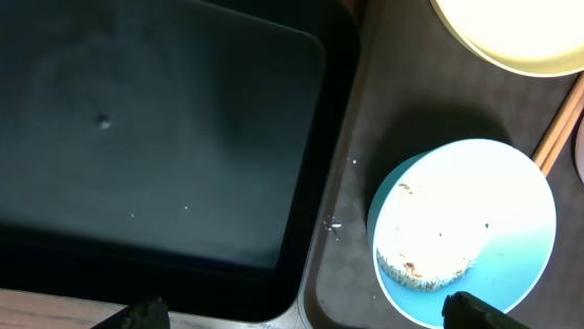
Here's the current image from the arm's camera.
Prompt: Which way to the black tray at pixel <276, 46> from the tool tip, left or right?
A. left B. right
Response: A. left

Prompt: I need the approach-axis distance from the fingertips to the black tray at pixel <276, 46>.
A. 0.084 m B. 0.160 m
Response: B. 0.160 m

